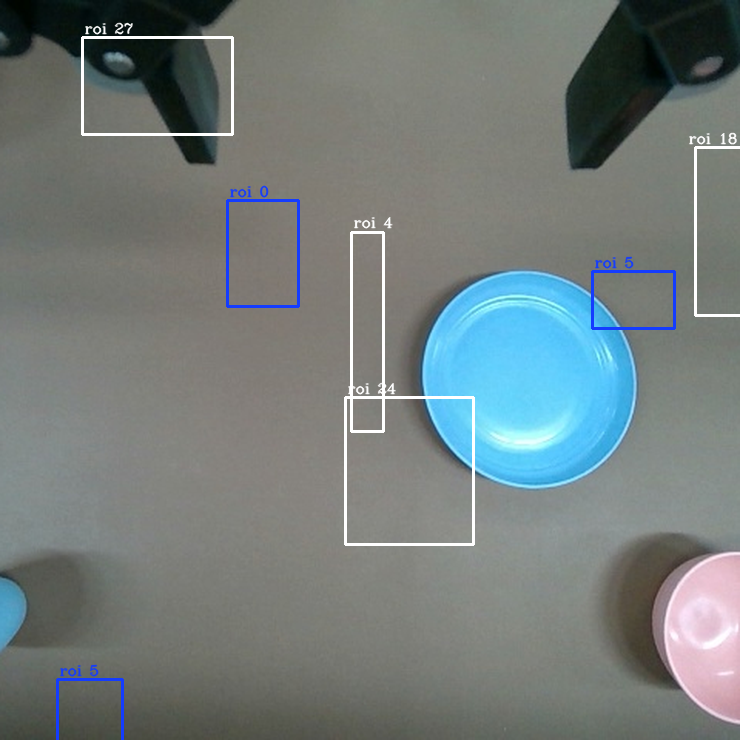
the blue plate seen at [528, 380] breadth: 20 cm.
